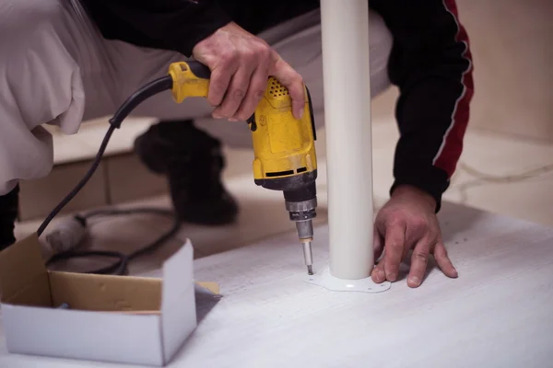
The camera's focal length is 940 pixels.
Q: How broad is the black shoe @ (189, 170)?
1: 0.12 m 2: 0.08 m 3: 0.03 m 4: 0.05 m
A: 1
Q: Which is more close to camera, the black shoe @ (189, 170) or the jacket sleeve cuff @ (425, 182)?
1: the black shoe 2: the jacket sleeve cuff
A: 2
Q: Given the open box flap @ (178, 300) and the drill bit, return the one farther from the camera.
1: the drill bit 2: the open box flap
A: 1
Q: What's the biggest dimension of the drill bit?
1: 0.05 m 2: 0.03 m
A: 1
